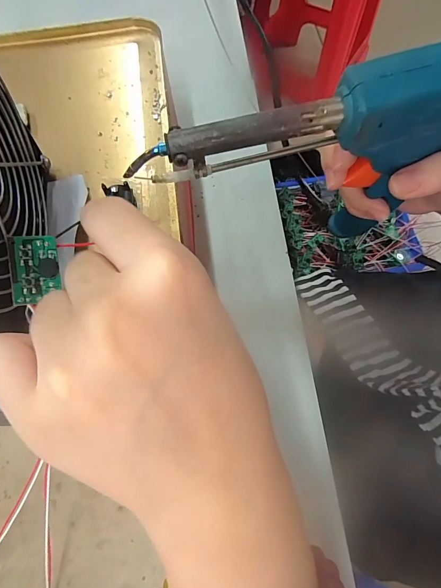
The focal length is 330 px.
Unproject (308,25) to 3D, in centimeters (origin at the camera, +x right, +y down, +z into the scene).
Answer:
(33.6, -104.1, 135.7)

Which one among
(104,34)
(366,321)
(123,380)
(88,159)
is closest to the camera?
(123,380)

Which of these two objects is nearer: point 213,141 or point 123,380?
point 123,380

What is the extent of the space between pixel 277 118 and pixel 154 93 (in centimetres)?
11.2

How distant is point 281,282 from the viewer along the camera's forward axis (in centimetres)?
24.6

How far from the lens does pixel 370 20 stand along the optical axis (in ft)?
3.704

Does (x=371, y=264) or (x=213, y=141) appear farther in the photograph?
(x=371, y=264)

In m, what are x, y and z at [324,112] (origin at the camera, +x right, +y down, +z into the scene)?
(0.046, -0.080, 0.154)

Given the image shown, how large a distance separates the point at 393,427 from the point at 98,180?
1.300ft

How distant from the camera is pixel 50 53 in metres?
0.237

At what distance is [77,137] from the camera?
0.211 meters

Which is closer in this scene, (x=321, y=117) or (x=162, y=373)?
(x=162, y=373)

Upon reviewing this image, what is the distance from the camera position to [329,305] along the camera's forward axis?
0.386m

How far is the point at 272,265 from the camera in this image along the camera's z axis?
250 mm

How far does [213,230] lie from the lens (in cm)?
24.8

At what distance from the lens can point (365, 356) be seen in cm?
35.2

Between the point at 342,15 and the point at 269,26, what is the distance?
0.348 m

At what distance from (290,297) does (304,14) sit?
152.7 centimetres

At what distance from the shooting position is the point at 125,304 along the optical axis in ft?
0.272

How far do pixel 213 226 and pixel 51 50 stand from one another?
17.3cm

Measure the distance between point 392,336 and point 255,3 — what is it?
1.386m

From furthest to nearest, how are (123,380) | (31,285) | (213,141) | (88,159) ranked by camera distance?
(88,159)
(213,141)
(31,285)
(123,380)

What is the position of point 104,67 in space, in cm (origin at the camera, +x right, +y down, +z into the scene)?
(-8.2, -15.7, 23.1)
